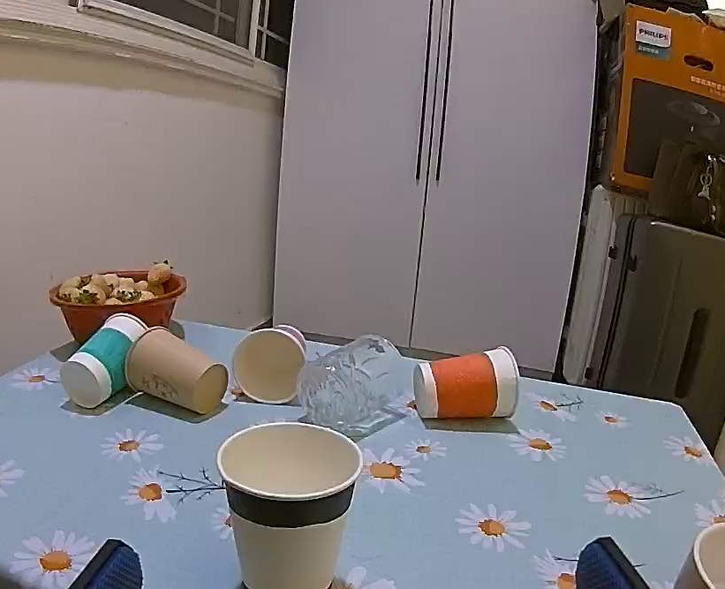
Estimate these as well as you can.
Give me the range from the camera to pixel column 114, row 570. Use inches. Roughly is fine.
Somewhere near 3 in.
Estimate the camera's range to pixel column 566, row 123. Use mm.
Pixel column 566, row 123 sits about 1587 mm away.
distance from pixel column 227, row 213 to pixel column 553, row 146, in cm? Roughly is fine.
My estimate is 103 cm.
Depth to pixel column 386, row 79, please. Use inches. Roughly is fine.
Somewhere near 67 in.
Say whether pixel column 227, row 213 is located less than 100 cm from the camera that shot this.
No
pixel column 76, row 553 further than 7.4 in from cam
Yes
